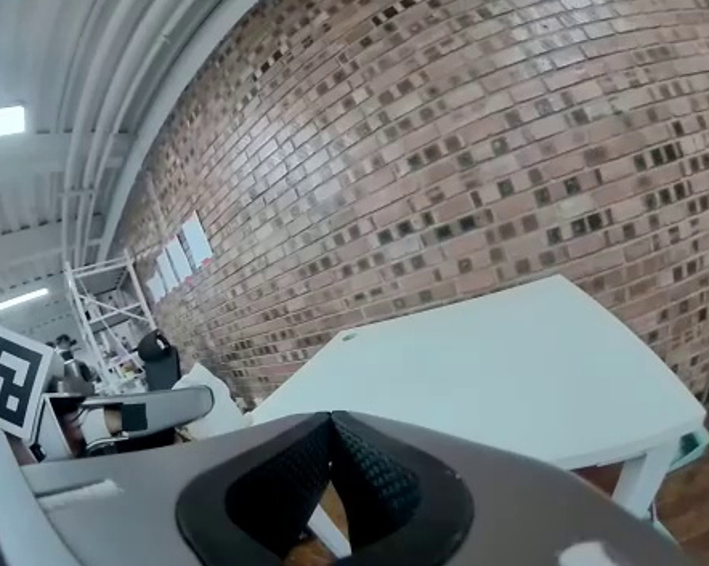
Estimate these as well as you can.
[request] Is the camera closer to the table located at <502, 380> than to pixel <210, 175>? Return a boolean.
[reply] true
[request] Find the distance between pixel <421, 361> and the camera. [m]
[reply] Its depth is about 0.522 meters.
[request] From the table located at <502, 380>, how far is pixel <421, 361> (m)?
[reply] Approximately 0.195 meters.
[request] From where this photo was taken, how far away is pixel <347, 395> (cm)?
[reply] The camera is 50.1 centimeters from pixel <347, 395>.
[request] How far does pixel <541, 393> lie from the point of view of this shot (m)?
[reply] Its depth is about 0.287 meters.
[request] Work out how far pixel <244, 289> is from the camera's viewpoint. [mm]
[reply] I'd say 1188 millimeters.
